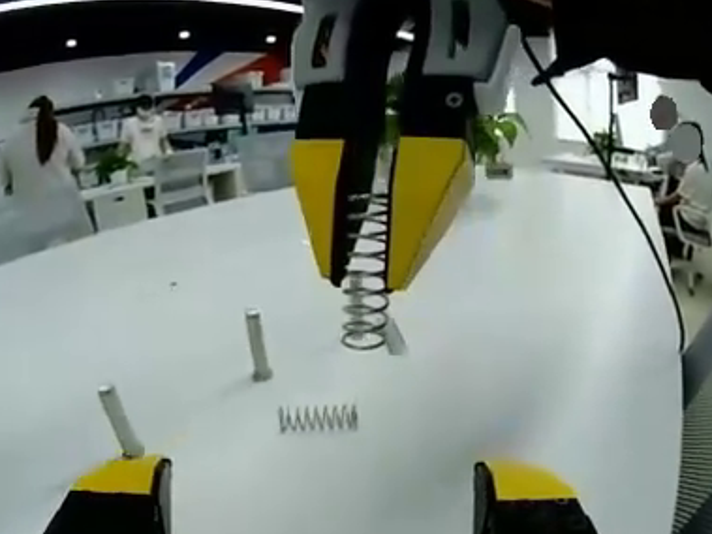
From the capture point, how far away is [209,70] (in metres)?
5.412

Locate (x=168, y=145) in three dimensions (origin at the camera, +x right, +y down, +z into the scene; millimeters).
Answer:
(-2256, -1496, 4282)

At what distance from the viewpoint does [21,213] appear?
0.890m

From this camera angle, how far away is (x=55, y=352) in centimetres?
33.1

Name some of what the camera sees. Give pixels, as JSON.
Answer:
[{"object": "held spring", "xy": [363, 282]}]

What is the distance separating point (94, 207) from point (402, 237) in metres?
2.908

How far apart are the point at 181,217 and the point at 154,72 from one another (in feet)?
16.397

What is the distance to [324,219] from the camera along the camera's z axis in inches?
4.97

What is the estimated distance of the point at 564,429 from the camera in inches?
8.80

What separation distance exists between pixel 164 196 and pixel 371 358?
2.887 metres

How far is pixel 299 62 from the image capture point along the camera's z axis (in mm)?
136

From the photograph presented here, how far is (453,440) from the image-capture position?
0.746ft

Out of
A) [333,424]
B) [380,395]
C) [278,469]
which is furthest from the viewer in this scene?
[380,395]

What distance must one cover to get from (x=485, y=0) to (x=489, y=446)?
23.2cm

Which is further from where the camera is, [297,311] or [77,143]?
[77,143]

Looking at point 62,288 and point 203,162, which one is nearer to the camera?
point 62,288

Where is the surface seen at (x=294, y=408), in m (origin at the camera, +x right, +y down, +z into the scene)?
(-0.043, 0.100, 0.265)

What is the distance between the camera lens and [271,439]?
236 mm
